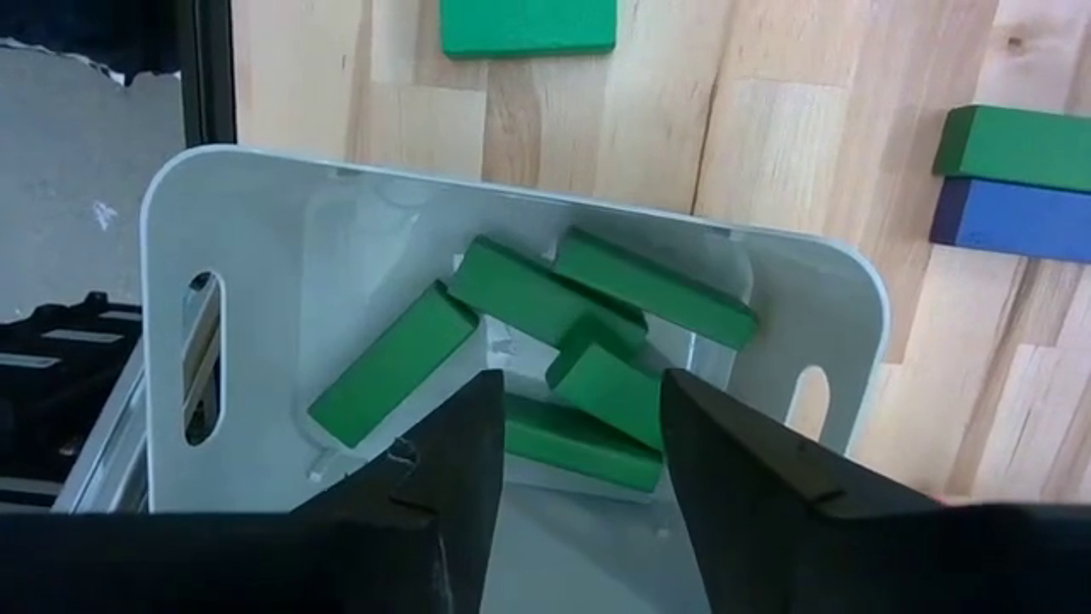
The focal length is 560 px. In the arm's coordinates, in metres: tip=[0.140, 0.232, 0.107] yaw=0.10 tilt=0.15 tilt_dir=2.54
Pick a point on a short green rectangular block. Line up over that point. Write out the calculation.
Short green rectangular block: pixel (634, 280)
Where the gripper would land: (601, 285)
Offset right in the picture ≈ 0.012 m
Offset up in the picture ≈ 0.002 m
Picture right, in the arm's axes = (cos(yaw), sin(yaw)) = (cos(0.10), sin(0.10)) = (0.995, 0.100)
Picture up, in the arm's axes = (-sin(yaw), cos(yaw)) = (-0.100, 0.995)
Move = offset right × picture right + offset up × picture up = 0.012 × (0.995, 0.100) + 0.002 × (-0.100, 0.995) = (0.012, 0.003) m
New position = tip + move = (0.140, 0.232) + (0.012, 0.003) = (0.152, 0.235) m
Distance to move = √(0.012² + 0.003²) = 0.012 m
Already lined up (within 0.02 m)? 0.012 < 0.02, so yes
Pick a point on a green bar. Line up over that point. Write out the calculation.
Green bar: pixel (505, 283)
Where the gripper would land: (601, 285)
Offset right in the picture ≈ -0.035 m
Offset up in the picture ≈ 0.000 m
Picture right, in the arm's axes = (cos(yaw), sin(yaw)) = (cos(0.10), sin(0.10)) = (0.995, 0.100)
Picture up, in the arm's axes = (-sin(yaw), cos(yaw)) = (-0.100, 0.995)
Move = offset right × picture right + offset up × picture up = -0.035 × (0.995, 0.100) + 0.000 × (-0.100, 0.995) = (-0.035, -0.004) m
New position = tip + move = (0.140, 0.232) + (-0.035, -0.004) = (0.105, 0.228) m
Distance to move = √((-0.035)² + (-0.004)²) = 0.035 m
Already lined up (within 0.02 m)? 0.035 ≥ 0.02, so no
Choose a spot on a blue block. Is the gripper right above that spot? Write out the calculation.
Blue block: pixel (1010, 219)
Where the gripper would land: (601, 285)
Offset right in the picture ≈ 0.143 m
Offset up in the picture ≈ 0.025 m
Picture right, in the arm's axes = (cos(yaw), sin(yaw)) = (cos(0.10), sin(0.10)) = (0.995, 0.100)
Picture up, in the arm's axes = (-sin(yaw), cos(yaw)) = (-0.100, 0.995)
Move = offset right × picture right + offset up × picture up = 0.143 × (0.995, 0.100) + 0.025 × (-0.100, 0.995) = (0.140, 0.039) m
New position = tip + move = (0.140, 0.232) + (0.140, 0.039) = (0.280, 0.271) m
Distance to move = √(0.140² + 0.039²) = 0.145 m
Lined up (within 0.02 m)? 0.145 ≥ 0.02, so no
